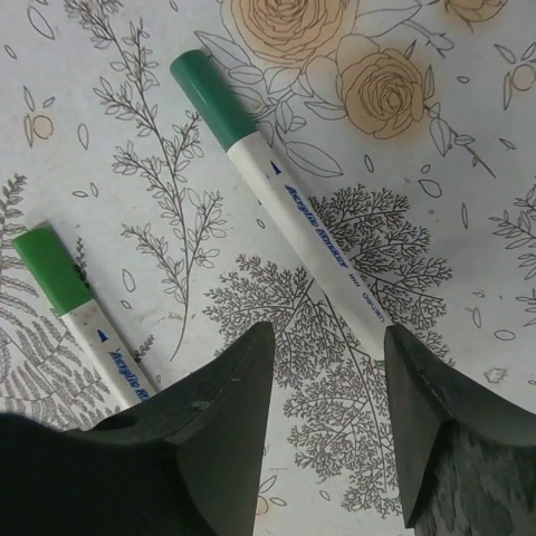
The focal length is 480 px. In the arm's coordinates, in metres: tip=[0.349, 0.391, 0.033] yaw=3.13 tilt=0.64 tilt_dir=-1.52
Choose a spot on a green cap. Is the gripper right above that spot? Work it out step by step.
Green cap: at (197, 75)
Spot straight below the gripper: (333, 309)
Gap right in the picture ≈ -0.040 m
Gap up in the picture ≈ 0.078 m
Picture right, in the arm's axes = (cos(yaw), sin(yaw)) = (cos(3.13), sin(3.13)) = (-1.000, 0.012)
Picture up, in the arm's axes = (-sin(yaw), cos(yaw)) = (-0.012, -1.000)
Move = gap right × picture right + gap up × picture up = -0.040 × (-1.000, 0.012) + 0.078 × (-0.012, -1.000) = (0.039, -0.078) m
Target = tip + move = (0.349, 0.391) + (0.039, -0.078) = (0.388, 0.313) m
Length of the move = √(0.039² + (-0.078)²) = 0.087 m
Lined up (within 0.02 m)? 0.087 ≥ 0.02, so no
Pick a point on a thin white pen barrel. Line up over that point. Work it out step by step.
Thin white pen barrel: at (259, 164)
Spot straight below the gripper: (333, 309)
Gap right in the picture ≈ -0.022 m
Gap up in the picture ≈ 0.051 m
Picture right, in the arm's axes = (cos(yaw), sin(yaw)) = (cos(3.13), sin(3.13)) = (-1.000, 0.012)
Picture up, in the arm's axes = (-sin(yaw), cos(yaw)) = (-0.012, -1.000)
Move = gap right × picture right + gap up × picture up = -0.022 × (-1.000, 0.012) + 0.051 × (-0.012, -1.000) = (0.021, -0.051) m
Target = tip + move = (0.349, 0.391) + (0.021, -0.051) = (0.370, 0.340) m
Length of the move = √(0.021² + (-0.051)²) = 0.055 m
Already lined up (within 0.02 m)? 0.055 ≥ 0.02, so no
